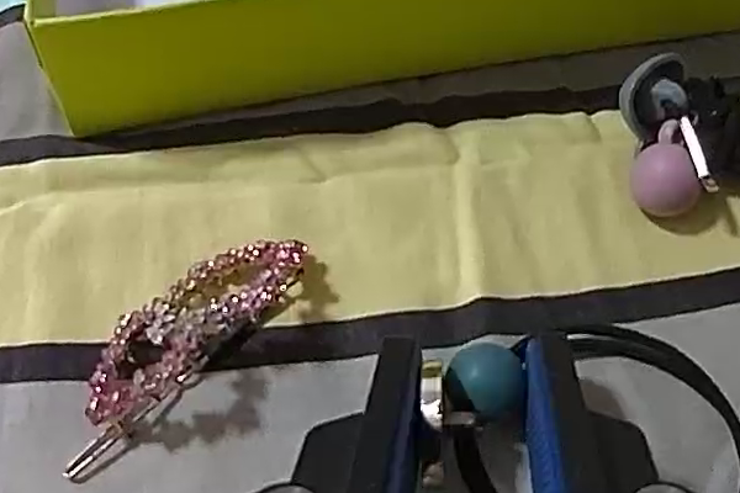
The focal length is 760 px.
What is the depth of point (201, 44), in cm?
14.4
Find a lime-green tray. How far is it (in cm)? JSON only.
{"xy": [189, 57], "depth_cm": 14.6}
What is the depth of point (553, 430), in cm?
9.3
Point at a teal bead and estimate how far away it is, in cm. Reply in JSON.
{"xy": [484, 369], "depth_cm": 11.9}
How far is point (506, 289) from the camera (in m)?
0.143
